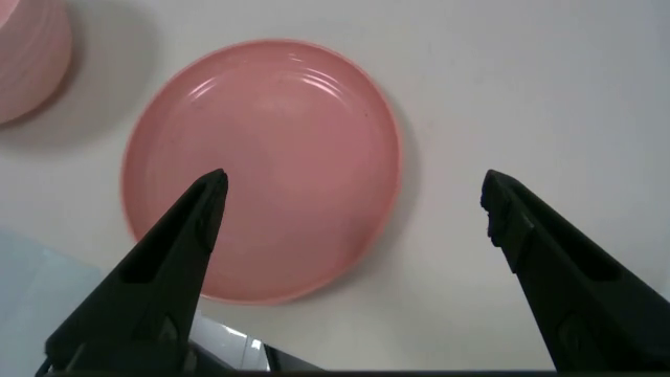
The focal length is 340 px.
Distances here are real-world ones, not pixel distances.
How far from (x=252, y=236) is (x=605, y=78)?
255mm

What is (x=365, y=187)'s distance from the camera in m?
0.204

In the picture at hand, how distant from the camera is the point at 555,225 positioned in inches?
3.71

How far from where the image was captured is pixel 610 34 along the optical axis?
0.238 m

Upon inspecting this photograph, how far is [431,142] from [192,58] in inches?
7.44

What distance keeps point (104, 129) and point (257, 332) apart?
0.181 metres

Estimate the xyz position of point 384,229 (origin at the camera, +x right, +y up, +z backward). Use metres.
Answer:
(0.031, -0.023, -0.204)

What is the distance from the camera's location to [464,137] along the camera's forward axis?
0.220 meters

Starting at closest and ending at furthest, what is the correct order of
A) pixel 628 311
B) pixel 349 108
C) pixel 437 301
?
pixel 628 311
pixel 437 301
pixel 349 108

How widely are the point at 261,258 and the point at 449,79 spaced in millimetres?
174

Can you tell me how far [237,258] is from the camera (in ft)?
0.679

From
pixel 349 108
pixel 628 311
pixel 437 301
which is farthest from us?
pixel 349 108

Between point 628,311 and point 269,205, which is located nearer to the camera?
point 628,311

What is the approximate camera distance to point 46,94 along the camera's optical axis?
23.6cm

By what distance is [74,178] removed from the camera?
0.232 m

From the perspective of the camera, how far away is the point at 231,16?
0.888ft

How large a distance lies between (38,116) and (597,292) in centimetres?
33.7

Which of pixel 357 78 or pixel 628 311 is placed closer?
pixel 628 311

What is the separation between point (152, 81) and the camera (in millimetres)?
255

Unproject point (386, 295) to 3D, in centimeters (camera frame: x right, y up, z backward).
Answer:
(3.1, -5.9, -19.2)

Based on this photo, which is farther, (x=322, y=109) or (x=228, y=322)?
(x=322, y=109)

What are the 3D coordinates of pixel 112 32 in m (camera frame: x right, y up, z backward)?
(-0.178, 0.128, -0.274)

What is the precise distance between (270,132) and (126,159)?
92 mm
